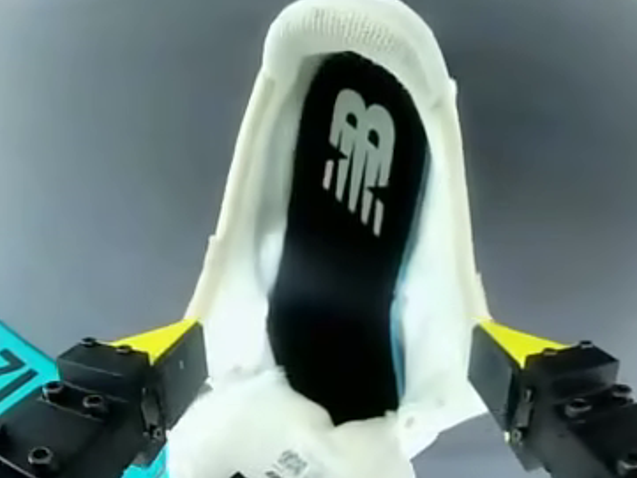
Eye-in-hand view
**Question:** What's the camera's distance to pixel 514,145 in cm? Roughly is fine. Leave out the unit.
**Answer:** 18

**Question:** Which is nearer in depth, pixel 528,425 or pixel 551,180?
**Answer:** pixel 528,425

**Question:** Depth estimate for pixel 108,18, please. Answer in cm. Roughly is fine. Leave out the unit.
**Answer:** 20

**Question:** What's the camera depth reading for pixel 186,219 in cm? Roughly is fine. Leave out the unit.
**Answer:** 23

